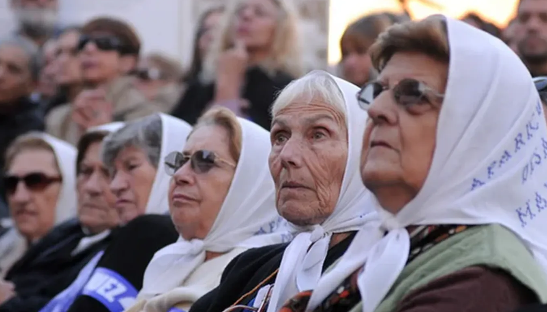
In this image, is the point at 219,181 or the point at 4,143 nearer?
the point at 219,181

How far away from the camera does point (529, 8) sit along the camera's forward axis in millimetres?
7104

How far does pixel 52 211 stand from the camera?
26.7 feet

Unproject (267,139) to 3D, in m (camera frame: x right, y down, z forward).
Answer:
(-0.02, -0.07, 5.46)

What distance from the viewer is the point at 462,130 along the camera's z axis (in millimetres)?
3425

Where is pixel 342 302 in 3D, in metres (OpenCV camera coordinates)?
(0.18, 0.38, 3.54)

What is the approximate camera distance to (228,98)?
7.68 meters

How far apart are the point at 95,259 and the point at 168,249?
108 centimetres

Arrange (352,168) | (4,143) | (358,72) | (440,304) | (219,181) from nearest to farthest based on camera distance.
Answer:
1. (440,304)
2. (352,168)
3. (219,181)
4. (358,72)
5. (4,143)

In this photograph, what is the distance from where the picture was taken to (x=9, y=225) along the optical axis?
8.51m

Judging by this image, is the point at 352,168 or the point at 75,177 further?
the point at 75,177

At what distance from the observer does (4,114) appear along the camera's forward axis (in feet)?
31.4

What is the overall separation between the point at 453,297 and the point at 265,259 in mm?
1481

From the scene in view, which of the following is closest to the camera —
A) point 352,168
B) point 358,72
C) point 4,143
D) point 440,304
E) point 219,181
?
point 440,304

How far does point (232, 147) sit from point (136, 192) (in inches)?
40.7

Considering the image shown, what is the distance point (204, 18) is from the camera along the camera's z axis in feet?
29.4

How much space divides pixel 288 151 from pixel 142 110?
412 cm

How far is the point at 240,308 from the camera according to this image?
4.40 m

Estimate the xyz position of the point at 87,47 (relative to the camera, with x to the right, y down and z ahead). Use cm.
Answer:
(-123, -71, 893)

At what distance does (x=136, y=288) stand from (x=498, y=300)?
109 inches

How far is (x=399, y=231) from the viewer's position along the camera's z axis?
347 cm

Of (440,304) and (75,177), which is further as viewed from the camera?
(75,177)

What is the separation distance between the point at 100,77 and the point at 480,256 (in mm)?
5897
